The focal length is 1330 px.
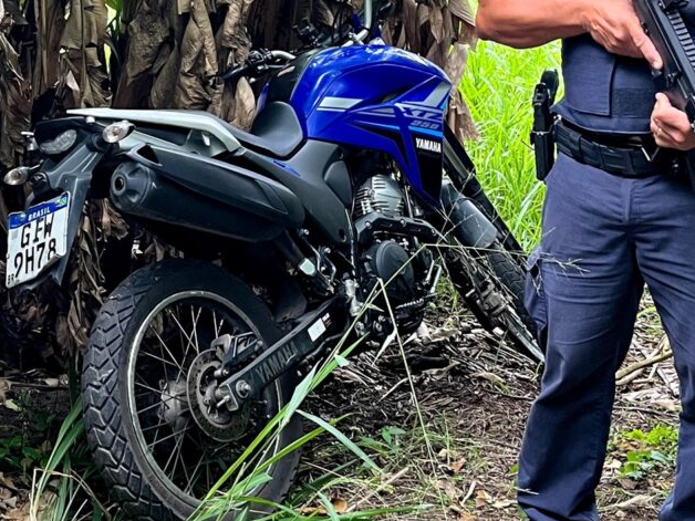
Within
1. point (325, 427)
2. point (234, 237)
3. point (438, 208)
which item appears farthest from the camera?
point (438, 208)

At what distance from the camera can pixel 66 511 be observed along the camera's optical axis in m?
3.50

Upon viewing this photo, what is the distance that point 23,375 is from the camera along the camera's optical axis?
13.8ft

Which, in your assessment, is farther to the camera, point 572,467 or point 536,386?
point 536,386

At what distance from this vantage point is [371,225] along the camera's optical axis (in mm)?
4030

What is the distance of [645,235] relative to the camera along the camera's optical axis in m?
3.06

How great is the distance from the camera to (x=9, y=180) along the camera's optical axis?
3233 millimetres

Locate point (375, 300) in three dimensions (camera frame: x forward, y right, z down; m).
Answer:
(4.04, 0.08, 0.12)

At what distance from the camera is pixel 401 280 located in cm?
410

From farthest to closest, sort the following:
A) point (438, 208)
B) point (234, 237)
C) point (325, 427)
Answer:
1. point (438, 208)
2. point (234, 237)
3. point (325, 427)

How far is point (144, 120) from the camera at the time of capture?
11.2ft

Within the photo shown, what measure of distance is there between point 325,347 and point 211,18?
107 cm

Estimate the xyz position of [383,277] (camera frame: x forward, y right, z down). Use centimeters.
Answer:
(398, 11, 5)

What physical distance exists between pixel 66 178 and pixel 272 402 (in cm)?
88

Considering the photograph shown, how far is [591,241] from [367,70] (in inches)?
43.9

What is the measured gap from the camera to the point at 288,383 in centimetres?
372

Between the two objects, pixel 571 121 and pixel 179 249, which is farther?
pixel 179 249

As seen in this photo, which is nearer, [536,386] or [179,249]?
[179,249]

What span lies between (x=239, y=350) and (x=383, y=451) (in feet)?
2.42

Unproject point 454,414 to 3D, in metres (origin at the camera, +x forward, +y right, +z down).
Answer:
(4.39, 0.35, 0.50)

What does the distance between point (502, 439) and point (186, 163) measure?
149 cm

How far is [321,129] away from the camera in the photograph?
390 centimetres

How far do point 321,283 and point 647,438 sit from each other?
1170mm
